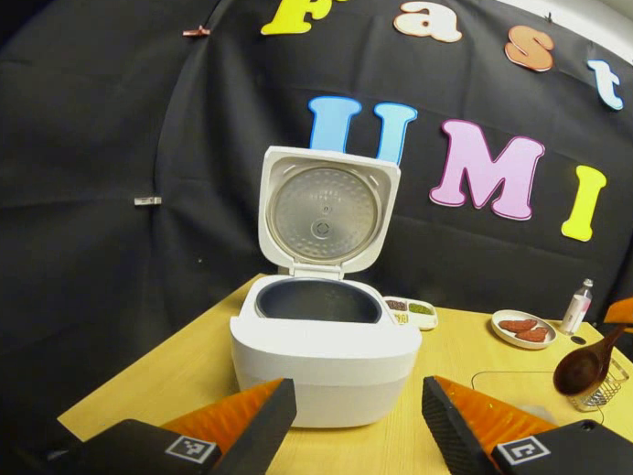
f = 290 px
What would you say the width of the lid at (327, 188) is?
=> Close to 9.2 in.
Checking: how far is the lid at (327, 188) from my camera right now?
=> 19.4 in, roughly.
